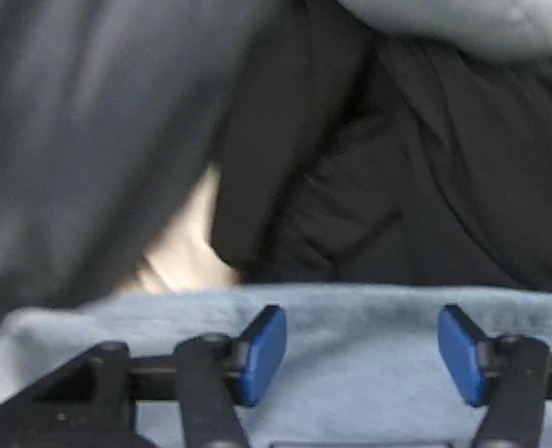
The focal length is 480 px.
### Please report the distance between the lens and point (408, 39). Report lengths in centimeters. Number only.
24.7

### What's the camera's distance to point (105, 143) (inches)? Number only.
9.2

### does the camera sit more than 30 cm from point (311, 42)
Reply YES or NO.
NO

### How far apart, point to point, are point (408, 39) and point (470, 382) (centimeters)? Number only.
21.1

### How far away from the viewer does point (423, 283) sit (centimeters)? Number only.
22.9

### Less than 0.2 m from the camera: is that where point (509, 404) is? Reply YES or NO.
YES

